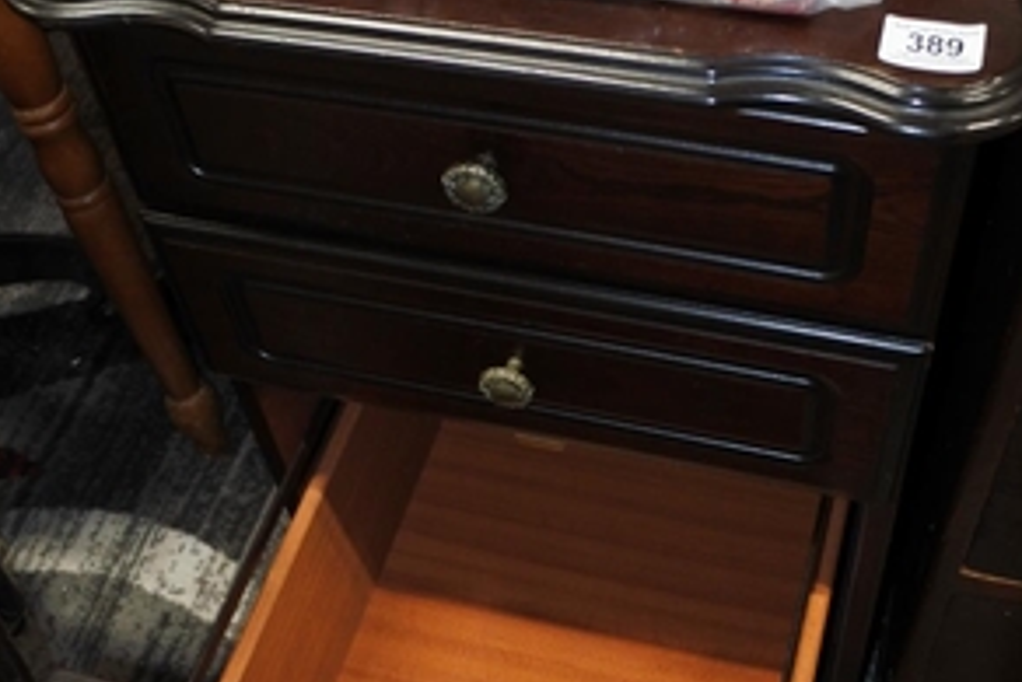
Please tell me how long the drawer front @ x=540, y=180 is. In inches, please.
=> 15.8 inches
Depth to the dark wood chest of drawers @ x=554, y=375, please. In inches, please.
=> 43.2 inches
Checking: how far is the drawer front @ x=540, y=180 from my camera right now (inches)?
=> 38.6 inches
